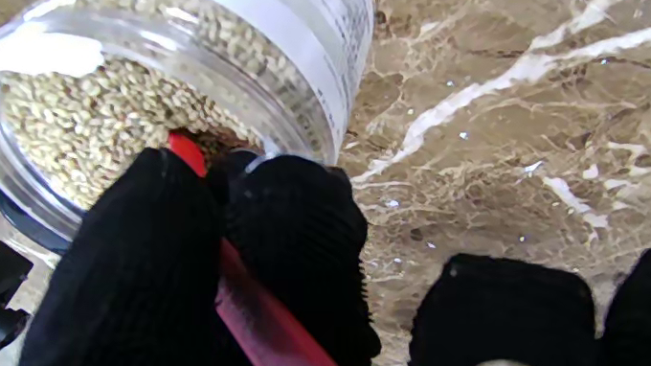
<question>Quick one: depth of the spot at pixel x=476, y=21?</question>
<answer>Somewhere near 174 millimetres.</answer>
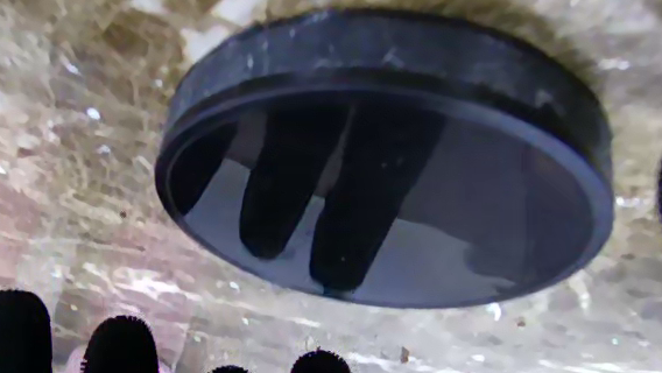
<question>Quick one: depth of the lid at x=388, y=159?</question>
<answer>Somewhere near 107 millimetres.</answer>
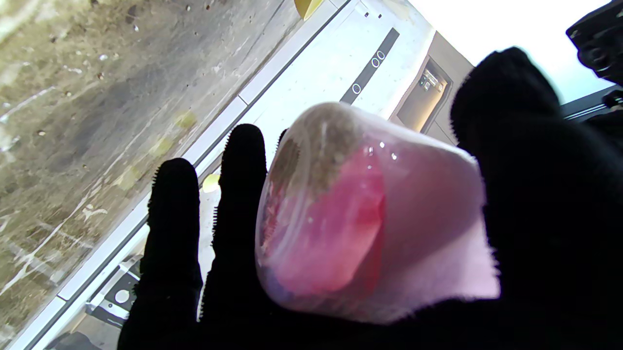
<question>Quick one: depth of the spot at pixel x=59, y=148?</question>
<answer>Somewhere near 155 millimetres.</answer>
